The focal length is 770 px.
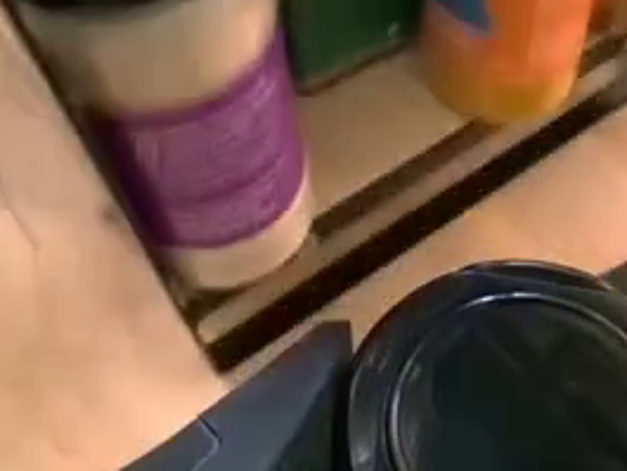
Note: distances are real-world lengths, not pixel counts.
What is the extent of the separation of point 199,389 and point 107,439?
0.092 feet

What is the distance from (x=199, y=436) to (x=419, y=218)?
18.0 centimetres

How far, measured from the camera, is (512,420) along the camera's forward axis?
3.34 inches

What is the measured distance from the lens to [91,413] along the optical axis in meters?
0.237

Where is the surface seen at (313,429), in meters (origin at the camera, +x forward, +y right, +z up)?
(0.079, 0.000, -0.020)

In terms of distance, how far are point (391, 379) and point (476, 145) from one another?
15.7 centimetres

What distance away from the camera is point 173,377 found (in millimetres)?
240

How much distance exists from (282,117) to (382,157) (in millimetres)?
57

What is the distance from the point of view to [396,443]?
0.085 m

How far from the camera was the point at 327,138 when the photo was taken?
0.220 meters

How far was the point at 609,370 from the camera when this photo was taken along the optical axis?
0.085 meters

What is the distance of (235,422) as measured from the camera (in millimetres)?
76

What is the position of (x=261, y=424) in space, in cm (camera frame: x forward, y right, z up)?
(7.6, -0.5, -1.8)

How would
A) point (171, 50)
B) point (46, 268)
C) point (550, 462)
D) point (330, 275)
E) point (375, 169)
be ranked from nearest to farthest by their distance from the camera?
point (550, 462) < point (171, 50) < point (375, 169) < point (330, 275) < point (46, 268)

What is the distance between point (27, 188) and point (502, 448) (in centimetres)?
23.4

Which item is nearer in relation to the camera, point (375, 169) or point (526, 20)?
point (526, 20)

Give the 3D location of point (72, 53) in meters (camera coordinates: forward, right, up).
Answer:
(0.130, -0.038, 0.029)

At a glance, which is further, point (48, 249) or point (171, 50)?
point (48, 249)

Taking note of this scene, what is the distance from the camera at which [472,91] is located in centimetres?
21.1

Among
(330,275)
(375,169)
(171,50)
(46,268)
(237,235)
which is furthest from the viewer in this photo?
(46,268)

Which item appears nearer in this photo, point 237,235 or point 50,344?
point 237,235

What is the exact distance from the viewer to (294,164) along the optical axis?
18.0 centimetres

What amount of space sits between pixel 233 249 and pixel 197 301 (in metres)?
0.027
